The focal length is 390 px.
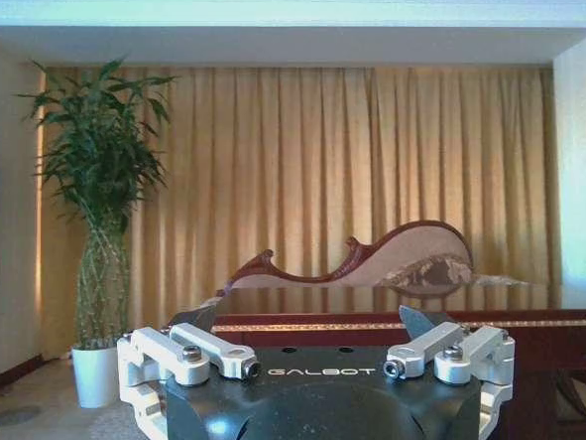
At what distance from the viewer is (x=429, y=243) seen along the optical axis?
2572mm

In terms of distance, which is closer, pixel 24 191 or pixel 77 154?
pixel 77 154

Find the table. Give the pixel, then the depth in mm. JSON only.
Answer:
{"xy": [387, 325], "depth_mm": 987}

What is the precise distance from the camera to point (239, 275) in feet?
8.428

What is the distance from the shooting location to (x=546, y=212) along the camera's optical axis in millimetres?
3231

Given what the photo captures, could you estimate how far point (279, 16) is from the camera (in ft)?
7.811

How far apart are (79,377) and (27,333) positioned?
0.953 m

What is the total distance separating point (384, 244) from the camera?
262.9 cm

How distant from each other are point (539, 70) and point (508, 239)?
1.468m

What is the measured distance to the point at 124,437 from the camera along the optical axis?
193.9 centimetres

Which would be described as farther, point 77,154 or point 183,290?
point 183,290

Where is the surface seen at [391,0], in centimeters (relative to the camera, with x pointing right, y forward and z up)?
(60.5, 241.0, 135.4)

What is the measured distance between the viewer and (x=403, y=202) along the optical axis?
126.74 inches

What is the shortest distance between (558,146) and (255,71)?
7.752 ft

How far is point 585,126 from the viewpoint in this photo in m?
2.580

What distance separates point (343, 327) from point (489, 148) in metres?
2.870

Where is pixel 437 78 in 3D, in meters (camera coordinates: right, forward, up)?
(1.210, 3.274, 1.179)
